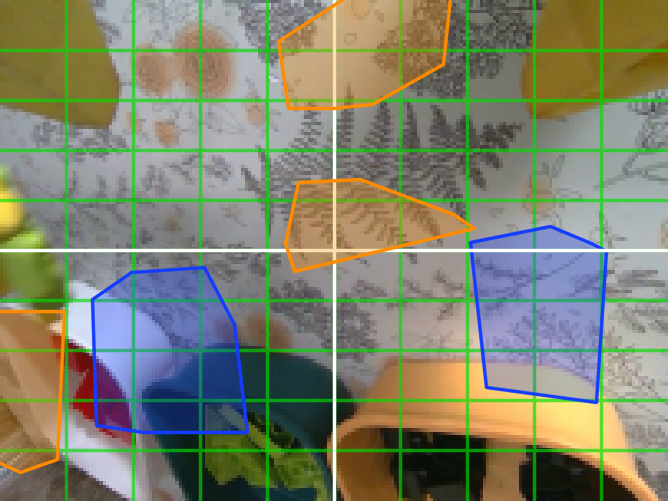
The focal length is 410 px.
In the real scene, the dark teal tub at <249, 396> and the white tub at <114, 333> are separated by 147 millimeters, point to point.
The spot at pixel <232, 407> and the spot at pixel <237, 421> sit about 14 millimeters from each other.
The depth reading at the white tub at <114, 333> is 334 millimeters.
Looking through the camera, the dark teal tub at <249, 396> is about 265 millimeters away.
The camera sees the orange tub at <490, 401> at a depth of 196 millimeters.
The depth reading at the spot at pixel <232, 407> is 324 millimeters.
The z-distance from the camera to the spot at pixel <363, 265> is 249 millimeters.
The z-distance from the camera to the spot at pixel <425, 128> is 196 millimeters.
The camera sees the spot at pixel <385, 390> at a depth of 232 millimeters.
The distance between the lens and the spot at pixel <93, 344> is 316 millimeters.
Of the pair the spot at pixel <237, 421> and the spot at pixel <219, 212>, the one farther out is the spot at pixel <237, 421>.
